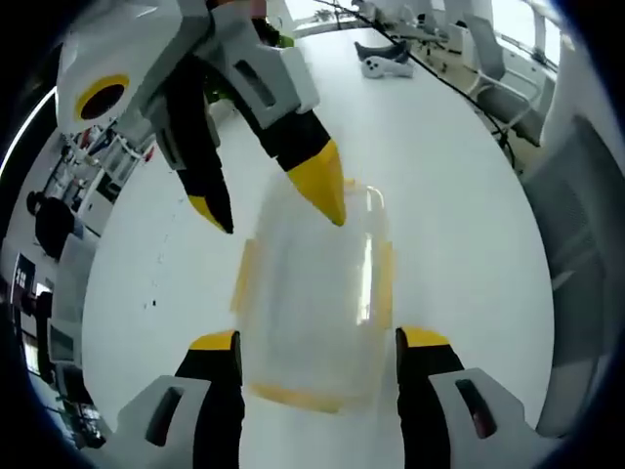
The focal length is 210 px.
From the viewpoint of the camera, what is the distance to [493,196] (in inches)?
7.88

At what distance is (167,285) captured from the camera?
0.260 metres

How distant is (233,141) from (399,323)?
1.459 feet

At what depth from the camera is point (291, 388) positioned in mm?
165

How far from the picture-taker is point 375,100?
1.142 feet

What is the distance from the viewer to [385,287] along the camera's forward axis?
193mm

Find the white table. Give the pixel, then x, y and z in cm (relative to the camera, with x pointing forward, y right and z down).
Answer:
[449,205], at (21.3, 16.0, -3.6)

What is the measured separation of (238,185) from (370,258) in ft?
0.770

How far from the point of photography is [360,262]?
0.211 meters

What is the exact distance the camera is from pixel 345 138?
12.05 inches

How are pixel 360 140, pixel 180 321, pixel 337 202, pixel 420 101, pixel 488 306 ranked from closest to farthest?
1. pixel 337 202
2. pixel 488 306
3. pixel 180 321
4. pixel 360 140
5. pixel 420 101

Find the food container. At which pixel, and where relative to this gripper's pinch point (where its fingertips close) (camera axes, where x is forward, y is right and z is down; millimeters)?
(314, 303), offset (78, 0, 18)

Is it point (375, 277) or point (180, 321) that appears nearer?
point (375, 277)

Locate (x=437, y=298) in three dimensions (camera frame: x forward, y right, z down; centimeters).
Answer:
(17.3, 11.9, 6.3)

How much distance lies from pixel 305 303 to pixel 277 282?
40 millimetres

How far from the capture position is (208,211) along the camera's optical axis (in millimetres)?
144

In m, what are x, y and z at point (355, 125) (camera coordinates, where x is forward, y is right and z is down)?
(0.317, 0.066, -0.188)

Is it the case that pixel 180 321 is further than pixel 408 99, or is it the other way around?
pixel 408 99

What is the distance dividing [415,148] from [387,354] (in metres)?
0.273
